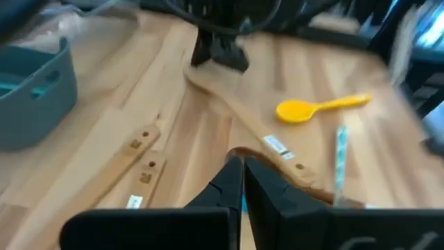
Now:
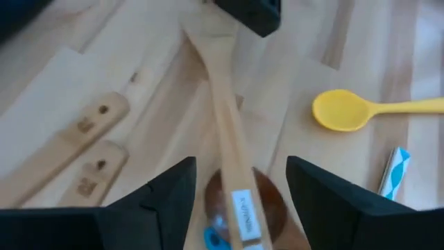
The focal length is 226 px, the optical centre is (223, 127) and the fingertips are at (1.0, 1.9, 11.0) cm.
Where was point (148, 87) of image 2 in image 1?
[168, 120]
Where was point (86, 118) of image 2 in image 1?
[135, 140]
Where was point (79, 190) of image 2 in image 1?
[141, 180]
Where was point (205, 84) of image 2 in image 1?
[205, 112]
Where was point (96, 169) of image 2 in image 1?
[149, 167]
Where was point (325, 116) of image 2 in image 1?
[286, 114]
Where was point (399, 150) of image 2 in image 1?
[339, 126]
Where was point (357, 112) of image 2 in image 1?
[306, 109]
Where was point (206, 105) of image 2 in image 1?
[210, 124]
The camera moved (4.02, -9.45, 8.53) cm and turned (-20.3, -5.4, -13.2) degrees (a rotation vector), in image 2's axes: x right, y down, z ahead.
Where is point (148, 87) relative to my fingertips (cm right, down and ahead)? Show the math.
Same point in image 1: (168, 120)
Lens distortion: small
Corrected for the turn = (168, 120) rotated by (20.3, 5.4, 13.2) degrees = (199, 26)
Shift in y = 26 - 87 = -61 px
Pixels from centre = 26 - 127 = -101 px
Depth = (focal length * move down - pixels from centre * move ahead) / shift = (226 * (-9.45) - (-101) * 8.53) / (-61) = (-2135.7 - (-861.53)) / (-61) = -1274.17 / (-61) = 20.9 cm
Right of the camera = (x - centre x) * depth / focal length = (148 - 223) * 20.9 / 226 = -6.9 cm
Down from the camera = (y - centre y) * depth / focal length = (87 - 127) * 20.9 / 226 = -3.7 cm
Offset = (right, down, depth) - fingertips = (-6.9, -3.7, 20.9) - (1.0, 1.9, 11.0) = (-7.9, -5.6, 9.9) cm
Would the fingertips close on that exact spot? no
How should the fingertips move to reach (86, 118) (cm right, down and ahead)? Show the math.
Same point in image 1: (135, 140)
Lens distortion: small
Corrected for the turn = (135, 140) rotated by (20.3, 5.4, 13.2) degrees = (163, 40)
Shift in y = 40 - 118 = -78 px
Pixels from centre = 40 - 127 = -87 px
Depth = (focal length * move down - pixels from centre * move ahead) / shift = (226 * (-9.45) - (-87) * 8.53) / (-78) = (-2135.7 - (-742.11)) / (-78) = -1393.59 / (-78) = 17.9 cm
Right of the camera = (x - centre x) * depth / focal length = (86 - 223) * 17.9 / 226 = -10.9 cm
Down from the camera = (y - centre y) * depth / focal length = (118 - 127) * 17.9 / 226 = -0.7 cm
Offset = (right, down, depth) - fingertips = (-10.9, -0.7, 17.9) - (1.0, 1.9, 11.0) = (-11.9, -2.6, 6.9) cm
Would the fingertips close on that exact spot? no
